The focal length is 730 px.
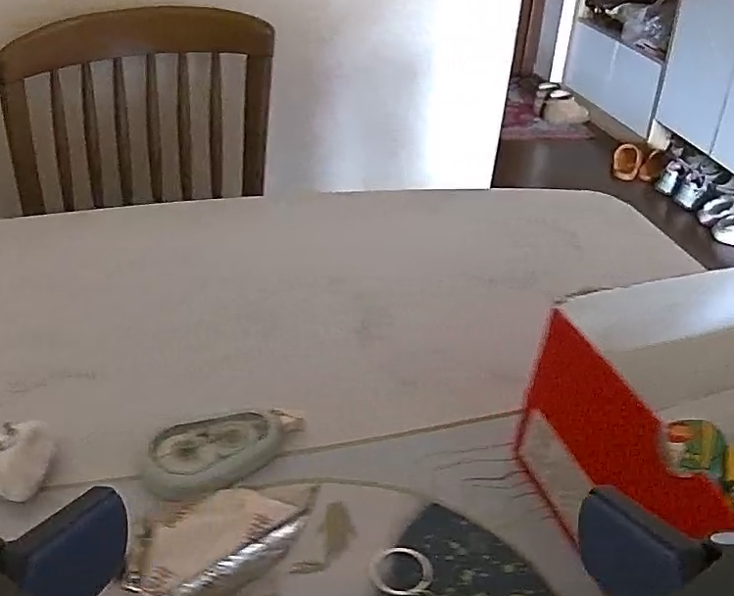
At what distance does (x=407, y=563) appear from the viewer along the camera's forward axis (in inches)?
14.01

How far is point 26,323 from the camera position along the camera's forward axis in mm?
475

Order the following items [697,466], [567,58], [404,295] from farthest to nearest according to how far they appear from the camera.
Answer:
[567,58], [404,295], [697,466]

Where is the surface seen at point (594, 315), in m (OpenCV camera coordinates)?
(0.120, 0.009, 0.378)

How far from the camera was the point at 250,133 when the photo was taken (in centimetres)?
119.3

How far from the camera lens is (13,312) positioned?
0.48 m

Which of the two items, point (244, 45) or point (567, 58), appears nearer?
point (244, 45)

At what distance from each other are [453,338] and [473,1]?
99.2cm

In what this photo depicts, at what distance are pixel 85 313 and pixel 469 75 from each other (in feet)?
3.55

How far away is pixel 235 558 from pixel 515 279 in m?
0.35

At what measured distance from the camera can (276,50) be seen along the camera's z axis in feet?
4.04

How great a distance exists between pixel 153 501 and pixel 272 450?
0.07m

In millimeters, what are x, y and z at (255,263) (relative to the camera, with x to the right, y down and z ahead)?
(-85, -27, 556)

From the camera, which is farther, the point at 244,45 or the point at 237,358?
the point at 244,45

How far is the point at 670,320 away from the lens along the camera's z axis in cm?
41.0

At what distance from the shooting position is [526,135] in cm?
277.6

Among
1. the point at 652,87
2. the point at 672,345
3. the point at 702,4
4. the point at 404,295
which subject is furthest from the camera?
the point at 652,87

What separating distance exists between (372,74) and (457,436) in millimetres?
1020

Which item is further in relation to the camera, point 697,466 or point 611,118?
point 611,118

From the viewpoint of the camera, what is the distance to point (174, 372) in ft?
1.49

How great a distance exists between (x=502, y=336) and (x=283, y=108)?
898mm

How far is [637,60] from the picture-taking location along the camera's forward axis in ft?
8.55

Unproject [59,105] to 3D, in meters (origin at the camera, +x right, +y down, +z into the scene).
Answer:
(-0.483, -0.307, 1.065)
